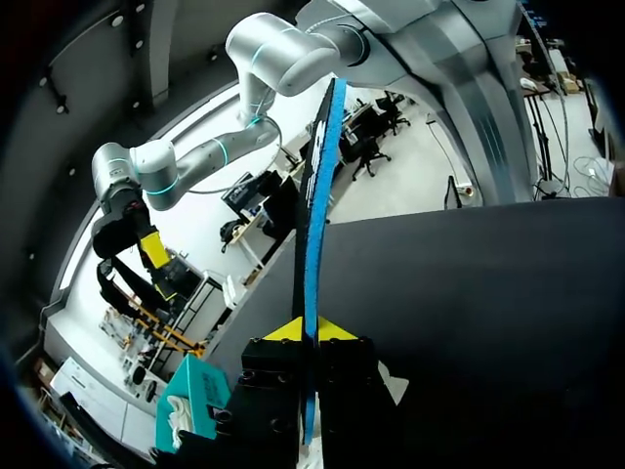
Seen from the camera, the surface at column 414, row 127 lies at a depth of 2958 mm.
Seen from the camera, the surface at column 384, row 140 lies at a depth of 3551 mm.
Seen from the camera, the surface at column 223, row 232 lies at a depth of 2777 mm.
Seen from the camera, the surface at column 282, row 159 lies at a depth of 3226 mm.
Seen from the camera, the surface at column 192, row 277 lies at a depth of 2217 mm.
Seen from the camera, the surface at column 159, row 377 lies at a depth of 1807 mm.
